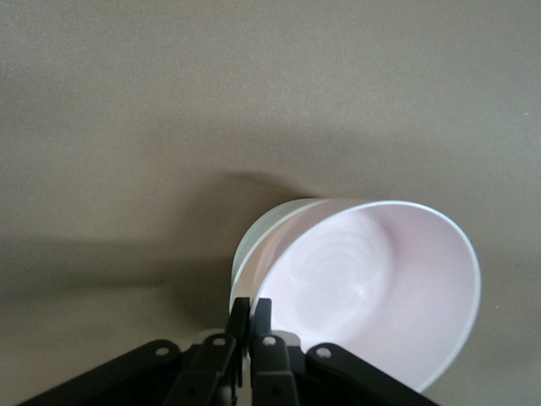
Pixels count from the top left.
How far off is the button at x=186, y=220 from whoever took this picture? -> no button visible
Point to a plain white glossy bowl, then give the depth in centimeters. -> x=263, y=237, 17.3 cm
